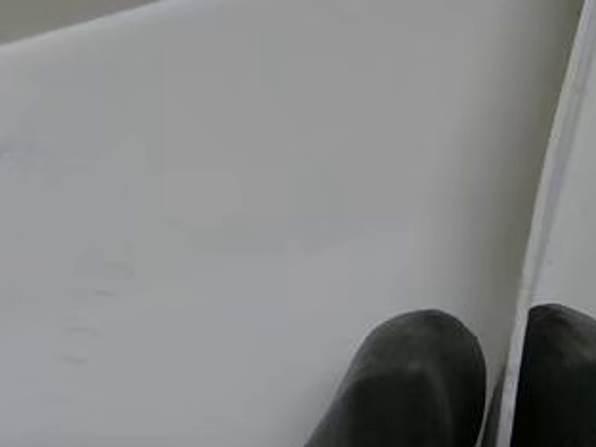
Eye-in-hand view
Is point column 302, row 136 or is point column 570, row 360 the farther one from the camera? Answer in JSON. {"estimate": "point column 302, row 136"}
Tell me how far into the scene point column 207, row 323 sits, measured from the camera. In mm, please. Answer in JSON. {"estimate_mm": 141}
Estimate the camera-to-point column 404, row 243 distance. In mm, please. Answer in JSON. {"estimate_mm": 137}
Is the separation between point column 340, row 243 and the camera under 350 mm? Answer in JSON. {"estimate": true}
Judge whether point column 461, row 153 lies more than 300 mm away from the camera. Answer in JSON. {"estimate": false}
